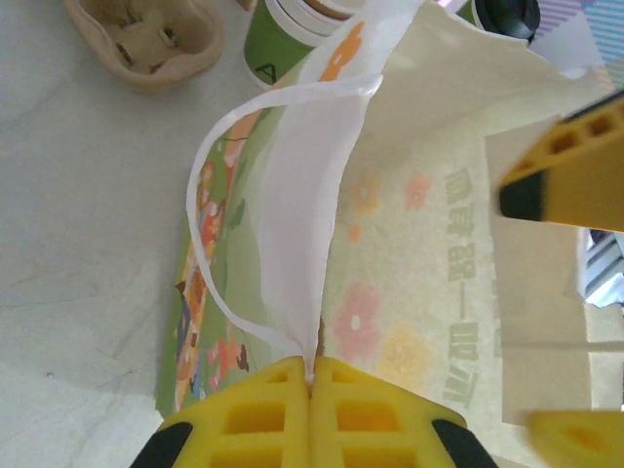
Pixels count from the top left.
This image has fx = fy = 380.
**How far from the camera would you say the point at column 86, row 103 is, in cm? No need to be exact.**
The point at column 86, row 103 sits about 32 cm away.

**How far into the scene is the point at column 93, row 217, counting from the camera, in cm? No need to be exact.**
Close to 31 cm.

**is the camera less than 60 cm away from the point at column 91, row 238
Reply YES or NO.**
YES

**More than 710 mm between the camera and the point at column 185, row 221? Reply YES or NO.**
NO

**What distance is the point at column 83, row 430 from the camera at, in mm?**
Close to 282 mm.

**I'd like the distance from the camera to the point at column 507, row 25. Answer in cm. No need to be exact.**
Maybe 41 cm.

